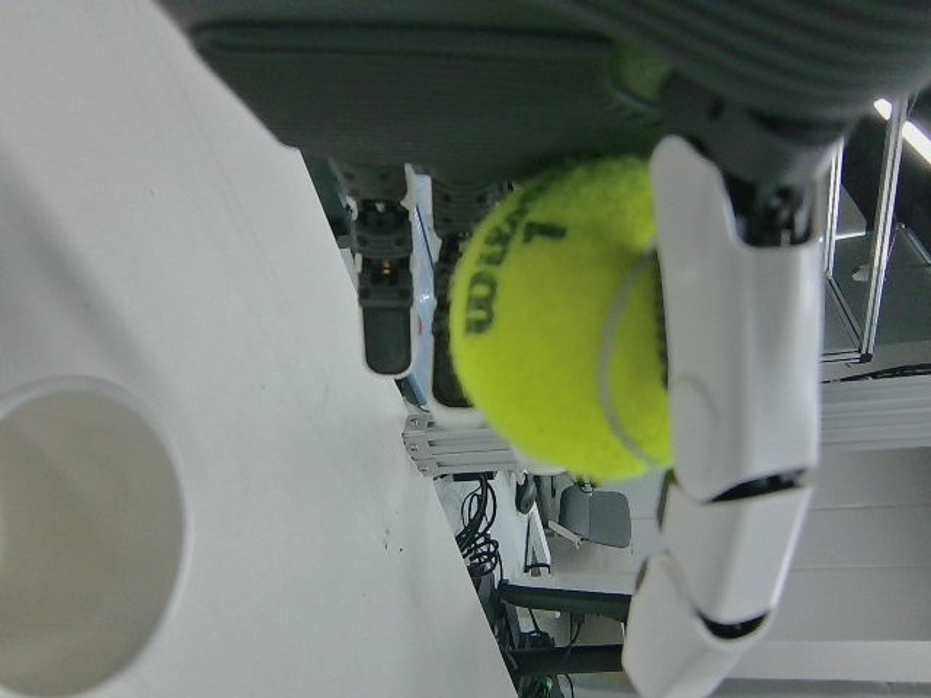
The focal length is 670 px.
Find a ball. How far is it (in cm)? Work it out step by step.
Position in the image: (557, 335)
Edges: (544, 174), (567, 468)
Size in pixels = sqrt((567 - 544)^2 + (468 - 174)^2) = 295 px
Real size ≈ 4.9 cm
Distance = focal length * real size / size in pixels = 670 * 4.9 / 295 = 11.1 cm
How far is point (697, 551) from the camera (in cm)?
8.7
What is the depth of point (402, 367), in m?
0.21
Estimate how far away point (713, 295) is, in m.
0.08
